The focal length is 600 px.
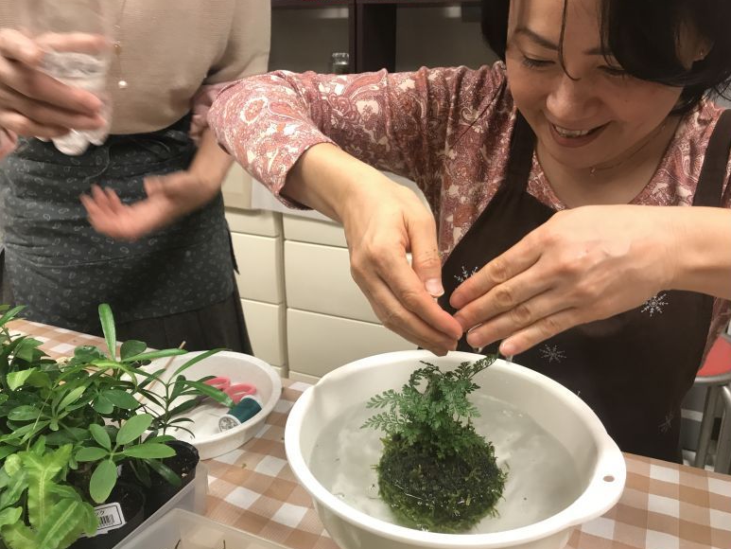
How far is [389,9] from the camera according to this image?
1761mm

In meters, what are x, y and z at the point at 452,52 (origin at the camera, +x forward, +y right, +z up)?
(1.87, 0.27, 0.69)

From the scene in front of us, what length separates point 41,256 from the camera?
42.7 inches

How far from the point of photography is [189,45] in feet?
3.25

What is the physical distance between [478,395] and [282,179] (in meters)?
0.35

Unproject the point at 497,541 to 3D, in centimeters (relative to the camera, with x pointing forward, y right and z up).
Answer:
(43, 10, -19)

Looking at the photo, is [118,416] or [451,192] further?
[451,192]

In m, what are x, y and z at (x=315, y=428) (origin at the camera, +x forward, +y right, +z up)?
(0.60, -0.05, -0.16)

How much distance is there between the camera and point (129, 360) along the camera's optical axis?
59 centimetres

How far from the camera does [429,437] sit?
1.97 ft

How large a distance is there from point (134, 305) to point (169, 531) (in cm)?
67

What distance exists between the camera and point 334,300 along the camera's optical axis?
1952 millimetres

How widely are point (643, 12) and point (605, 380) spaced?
0.51m

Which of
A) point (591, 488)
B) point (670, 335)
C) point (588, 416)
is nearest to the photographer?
point (591, 488)

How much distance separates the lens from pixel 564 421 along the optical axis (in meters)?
0.61

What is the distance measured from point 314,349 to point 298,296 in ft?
0.64

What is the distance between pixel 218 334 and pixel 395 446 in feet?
2.34

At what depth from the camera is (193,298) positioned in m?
1.19

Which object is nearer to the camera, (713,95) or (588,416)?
(588,416)

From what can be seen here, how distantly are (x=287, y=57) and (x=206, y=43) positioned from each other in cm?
115

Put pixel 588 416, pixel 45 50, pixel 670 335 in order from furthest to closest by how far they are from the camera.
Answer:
pixel 670 335, pixel 45 50, pixel 588 416

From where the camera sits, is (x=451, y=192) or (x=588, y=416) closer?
(x=588, y=416)

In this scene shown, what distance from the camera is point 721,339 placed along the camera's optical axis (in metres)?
1.35
